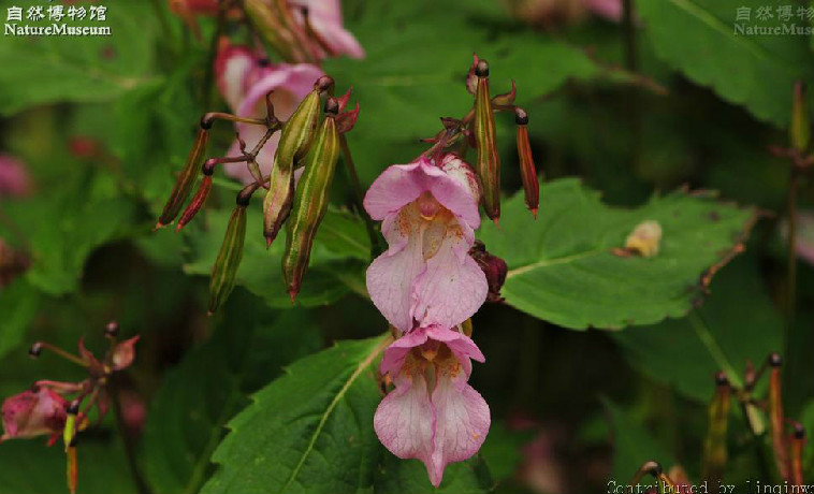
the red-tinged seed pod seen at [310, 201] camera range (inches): 8.0
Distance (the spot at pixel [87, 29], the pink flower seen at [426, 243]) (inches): 6.4
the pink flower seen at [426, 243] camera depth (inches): 8.3
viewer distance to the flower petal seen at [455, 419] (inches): 8.1
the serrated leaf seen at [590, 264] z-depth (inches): 10.1
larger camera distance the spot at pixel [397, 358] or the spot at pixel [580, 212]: spot at pixel [580, 212]
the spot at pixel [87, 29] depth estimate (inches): 13.3
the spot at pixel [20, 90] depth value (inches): 12.6
